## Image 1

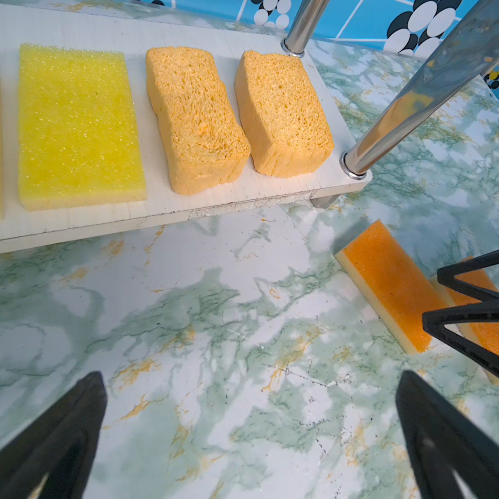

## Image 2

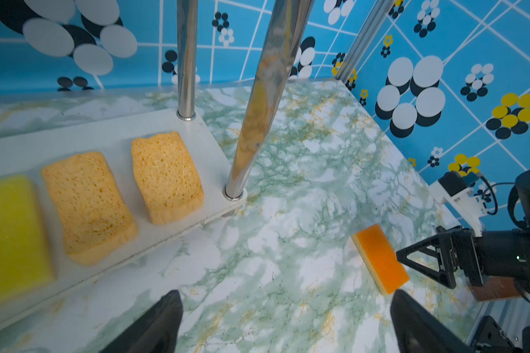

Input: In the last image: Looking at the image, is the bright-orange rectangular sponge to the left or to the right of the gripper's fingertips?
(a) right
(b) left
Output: (a) right
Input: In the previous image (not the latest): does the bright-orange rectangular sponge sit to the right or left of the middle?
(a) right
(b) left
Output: (a) right
